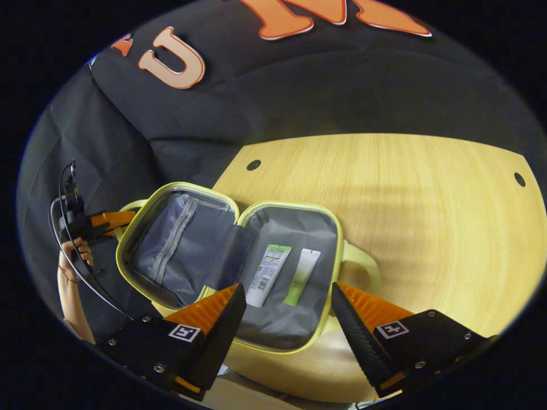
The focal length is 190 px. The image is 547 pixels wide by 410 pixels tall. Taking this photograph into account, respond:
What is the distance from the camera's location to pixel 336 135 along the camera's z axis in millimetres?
548

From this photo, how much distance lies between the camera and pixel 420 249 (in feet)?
0.81

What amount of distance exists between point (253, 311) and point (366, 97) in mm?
589

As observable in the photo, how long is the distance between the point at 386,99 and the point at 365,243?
38.4 cm

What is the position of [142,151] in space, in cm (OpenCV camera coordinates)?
(-64.6, -30.3, 69.9)

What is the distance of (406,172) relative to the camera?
0.35 meters

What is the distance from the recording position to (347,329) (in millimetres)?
87

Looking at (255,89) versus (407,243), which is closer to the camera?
(407,243)

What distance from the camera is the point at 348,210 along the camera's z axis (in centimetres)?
37.5

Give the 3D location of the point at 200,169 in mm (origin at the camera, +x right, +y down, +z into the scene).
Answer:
(-367, -204, 868)

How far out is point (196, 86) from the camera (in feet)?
1.41

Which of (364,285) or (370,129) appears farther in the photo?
(370,129)

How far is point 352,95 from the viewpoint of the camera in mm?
344

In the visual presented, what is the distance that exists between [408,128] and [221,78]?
54.1cm

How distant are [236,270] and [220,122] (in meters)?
0.57

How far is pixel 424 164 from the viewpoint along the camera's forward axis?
0.34m

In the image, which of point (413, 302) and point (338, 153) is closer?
point (413, 302)

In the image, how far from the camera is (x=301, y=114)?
47.8 centimetres

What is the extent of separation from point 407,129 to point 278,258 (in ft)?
1.64

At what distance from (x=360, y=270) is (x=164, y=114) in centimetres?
86.3

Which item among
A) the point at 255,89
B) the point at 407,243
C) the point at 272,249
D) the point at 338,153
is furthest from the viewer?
the point at 338,153

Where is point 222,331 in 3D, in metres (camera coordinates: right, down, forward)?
(-0.031, 0.084, 0.081)

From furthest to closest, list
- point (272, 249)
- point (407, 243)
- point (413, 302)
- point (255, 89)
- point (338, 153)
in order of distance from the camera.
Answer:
1. point (338, 153)
2. point (255, 89)
3. point (272, 249)
4. point (407, 243)
5. point (413, 302)
